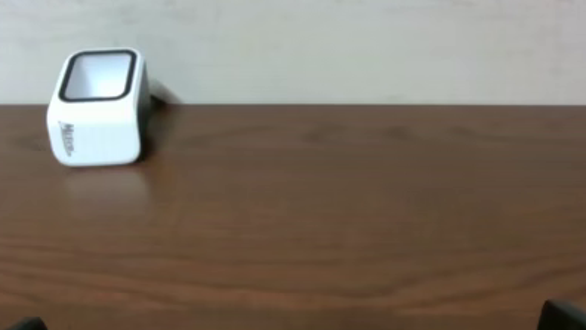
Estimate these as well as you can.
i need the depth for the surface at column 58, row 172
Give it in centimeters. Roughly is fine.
47 centimeters

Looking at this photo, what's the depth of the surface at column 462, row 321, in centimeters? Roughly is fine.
31 centimeters

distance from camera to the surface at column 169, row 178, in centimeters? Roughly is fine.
46 centimeters

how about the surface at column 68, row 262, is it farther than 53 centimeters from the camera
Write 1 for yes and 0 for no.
0

